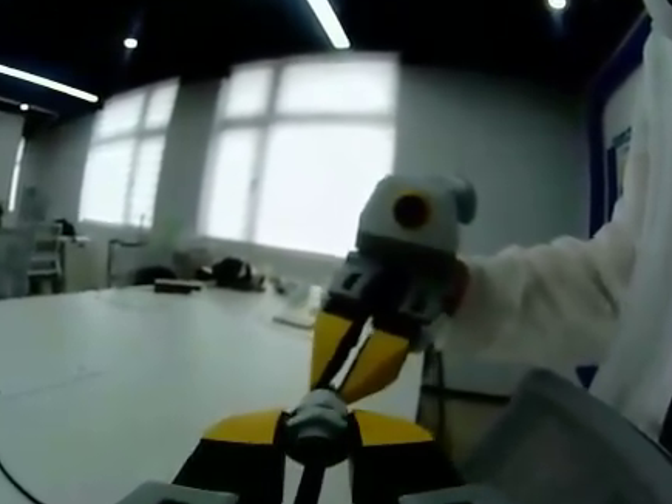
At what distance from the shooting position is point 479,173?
2185 millimetres

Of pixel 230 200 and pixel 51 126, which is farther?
pixel 51 126

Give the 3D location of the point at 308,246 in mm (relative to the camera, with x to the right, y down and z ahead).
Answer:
(-218, -43, 2555)

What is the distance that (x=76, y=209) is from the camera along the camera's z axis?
3.168 m

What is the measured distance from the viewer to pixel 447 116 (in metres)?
2.228

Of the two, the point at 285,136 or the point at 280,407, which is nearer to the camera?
the point at 280,407

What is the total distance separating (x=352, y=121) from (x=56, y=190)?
412.9cm

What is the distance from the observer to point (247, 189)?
265.5 centimetres

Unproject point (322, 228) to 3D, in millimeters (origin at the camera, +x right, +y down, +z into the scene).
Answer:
(-107, -186, 2526)

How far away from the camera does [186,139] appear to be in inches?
110.20

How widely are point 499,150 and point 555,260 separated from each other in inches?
88.21

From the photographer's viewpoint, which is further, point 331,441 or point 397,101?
point 397,101

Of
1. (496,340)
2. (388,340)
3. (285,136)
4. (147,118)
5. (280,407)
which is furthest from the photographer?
(147,118)

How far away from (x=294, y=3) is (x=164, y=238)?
246.4 cm

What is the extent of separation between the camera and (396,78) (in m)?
2.330

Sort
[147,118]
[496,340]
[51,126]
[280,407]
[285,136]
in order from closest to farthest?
[496,340], [280,407], [285,136], [147,118], [51,126]

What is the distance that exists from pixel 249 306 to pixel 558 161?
93.96 inches

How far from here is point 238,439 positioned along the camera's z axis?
7.8 cm

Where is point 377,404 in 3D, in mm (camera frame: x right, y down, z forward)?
(88, 305, 604)

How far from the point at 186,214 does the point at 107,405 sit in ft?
8.829

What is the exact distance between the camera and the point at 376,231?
23.7 cm

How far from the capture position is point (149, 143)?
2.904 metres

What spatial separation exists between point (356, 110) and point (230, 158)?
3.793 feet
